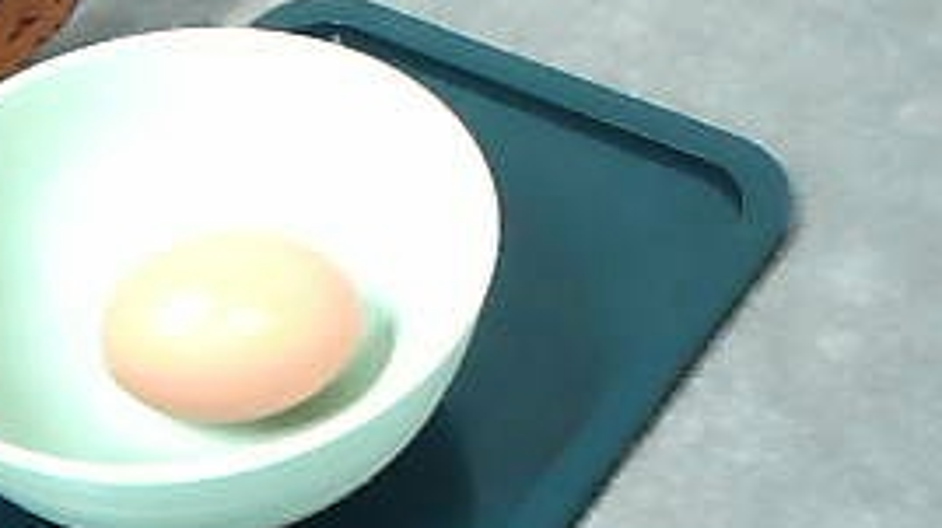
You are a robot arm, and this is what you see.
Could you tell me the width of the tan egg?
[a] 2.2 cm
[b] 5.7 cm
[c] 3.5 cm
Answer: b
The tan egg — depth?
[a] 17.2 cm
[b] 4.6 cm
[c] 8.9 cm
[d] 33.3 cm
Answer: d
